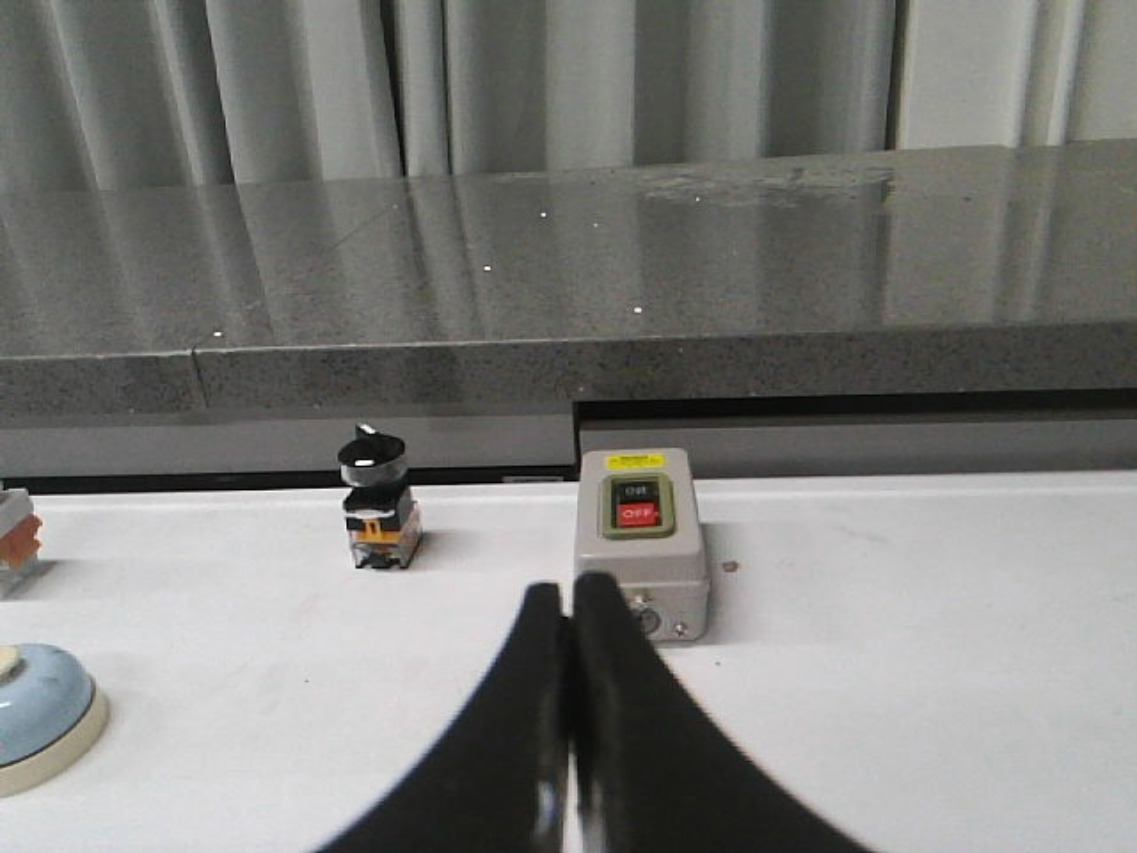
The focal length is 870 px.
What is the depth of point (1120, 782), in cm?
31.3
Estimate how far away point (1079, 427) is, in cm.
50.5
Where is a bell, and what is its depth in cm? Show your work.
Pixel: (38, 713)
Opposite edges: (55, 647), (55, 775)
Apparent size = 775 - 647 = 128 px
Real size: about 5.0 cm
Depth = focal length * real size / apparent size = 870 * 5.0 / 128 = 34.0 cm
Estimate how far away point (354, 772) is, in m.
0.341
